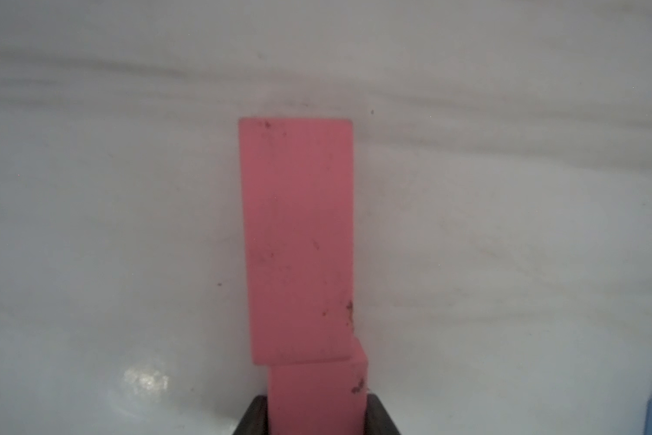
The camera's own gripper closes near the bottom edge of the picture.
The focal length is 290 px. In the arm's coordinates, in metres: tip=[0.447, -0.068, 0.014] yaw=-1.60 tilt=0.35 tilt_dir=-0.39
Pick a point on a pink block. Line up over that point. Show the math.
Pink block: at (315, 399)
Where the gripper would land: (316, 412)
Offset right in the image ≈ -0.002 m
Offset up in the image ≈ 0.014 m
Image right, in the arm's axes = (cos(yaw), sin(yaw)) = (cos(-1.60), sin(-1.60)) = (-0.029, -1.000)
Image up, in the arm's axes = (-sin(yaw), cos(yaw)) = (1.000, -0.029)
Move = offset right × image right + offset up × image up = -0.002 × (-0.029, -1.000) + 0.014 × (1.000, -0.029) = (0.014, 0.002) m
Goal = tip + move = (0.447, -0.068) + (0.014, 0.002) = (0.461, -0.066) m
Length of the move = √(0.014² + 0.002²) = 0.014 m
Lined up before moving (within 0.02 m)? 0.014 < 0.02, so yes
